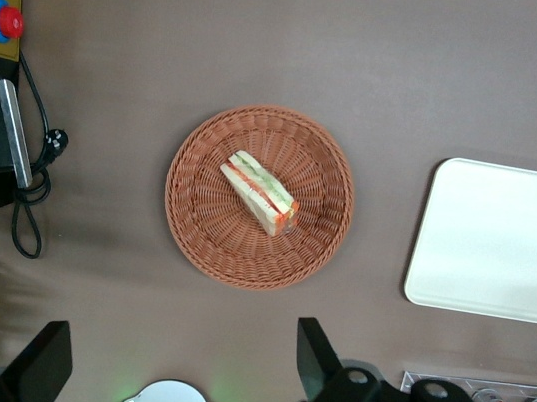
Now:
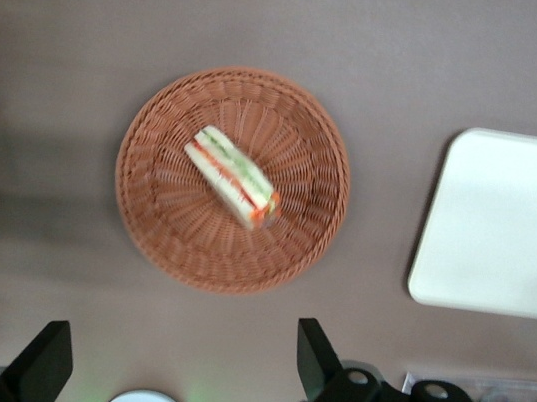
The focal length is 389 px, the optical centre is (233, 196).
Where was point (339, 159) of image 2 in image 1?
[345, 178]
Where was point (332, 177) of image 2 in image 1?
[339, 193]
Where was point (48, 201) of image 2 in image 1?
[105, 209]
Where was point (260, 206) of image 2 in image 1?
[283, 211]
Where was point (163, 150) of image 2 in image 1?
[202, 169]
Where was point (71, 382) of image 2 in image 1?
[110, 370]
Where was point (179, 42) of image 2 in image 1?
[219, 84]
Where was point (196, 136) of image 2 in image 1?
[230, 158]
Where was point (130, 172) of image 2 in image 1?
[177, 185]
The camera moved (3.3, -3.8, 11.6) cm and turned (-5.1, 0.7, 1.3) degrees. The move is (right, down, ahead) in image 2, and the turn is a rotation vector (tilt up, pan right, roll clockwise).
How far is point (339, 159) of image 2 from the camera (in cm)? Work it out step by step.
Match in image 1: (345, 178)
Lens distortion: small
Without the rotation = (345, 178) rotated by (5.1, -0.7, -1.3) degrees = (340, 141)
Disparity in y = 141 - 159 = -18 px
Pixels from centre = 141 - 196 = -55 px
Depth = (focal length * move down - pixels from centre * move ahead) / disparity = (389 * (-3.8) - (-55) * 11.6) / (-18) = (-1478.2 - (-638)) / (-18) = -840.2 / (-18) = 46.7 cm
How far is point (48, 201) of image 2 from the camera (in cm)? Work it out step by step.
Match in image 1: (105, 209)
Lens distortion: small
Without the rotation = (105, 209) rotated by (5.1, -0.7, -1.3) degrees = (100, 177)
Disparity in x = 100 - 48 = 52 px
Pixels from centre = 100 - 233 = -133 px
Depth = (focal length * move right - pixels from centre * move ahead) / disparity = (389 * 3.3 - (-133) * 11.6) / 52 = (1283.7 - (-1542.8)) / 52 = 2826.5 / 52 = 54.4 cm
